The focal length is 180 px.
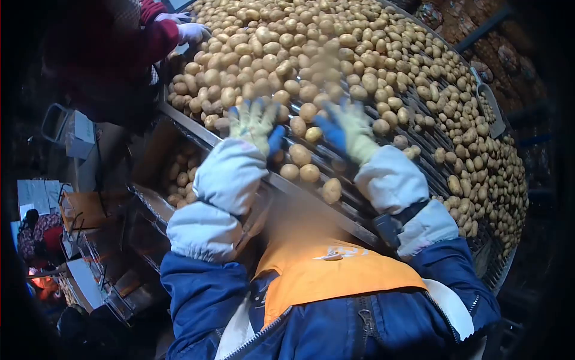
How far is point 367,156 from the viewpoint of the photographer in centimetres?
33.5

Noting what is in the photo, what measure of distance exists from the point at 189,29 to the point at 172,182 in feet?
1.78

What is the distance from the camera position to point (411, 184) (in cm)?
26.8

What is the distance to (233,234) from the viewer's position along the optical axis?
0.29m

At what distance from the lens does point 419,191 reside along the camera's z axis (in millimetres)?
264

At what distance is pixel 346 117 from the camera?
0.37 meters

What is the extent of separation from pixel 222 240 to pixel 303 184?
0.25 m

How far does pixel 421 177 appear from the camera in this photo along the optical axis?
0.27 metres

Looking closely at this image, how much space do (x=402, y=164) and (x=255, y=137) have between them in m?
0.29

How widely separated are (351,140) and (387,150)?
0.08 meters

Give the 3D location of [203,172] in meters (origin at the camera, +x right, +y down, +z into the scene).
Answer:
(-0.141, -0.007, 0.285)

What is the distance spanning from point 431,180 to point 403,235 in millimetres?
340

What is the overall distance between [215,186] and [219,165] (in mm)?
35

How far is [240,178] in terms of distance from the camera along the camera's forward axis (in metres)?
0.29

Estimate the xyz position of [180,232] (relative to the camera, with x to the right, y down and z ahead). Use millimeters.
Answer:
(-170, 88, 244)

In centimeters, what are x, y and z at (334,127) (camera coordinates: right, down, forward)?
(9.4, -10.0, 35.7)

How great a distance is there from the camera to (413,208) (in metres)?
0.27

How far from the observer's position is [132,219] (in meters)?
0.56
